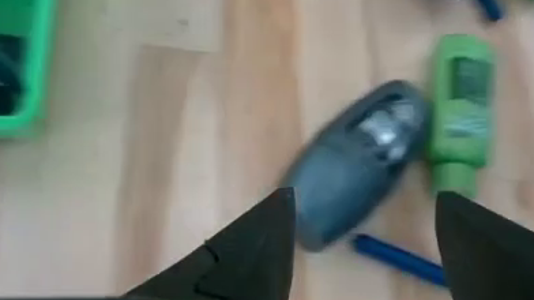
- the green bottle at pixel (466, 113) left or right of hand: Right
- lateral correction for the blue razor: Right
- the grey bottle at pixel (357, 160) distance (gripper tips): 8.9cm
- gripper advance to level with the green bottle at pixel (466, 113): 13.7cm
- the blue razor distance along gripper axis: 9.5cm
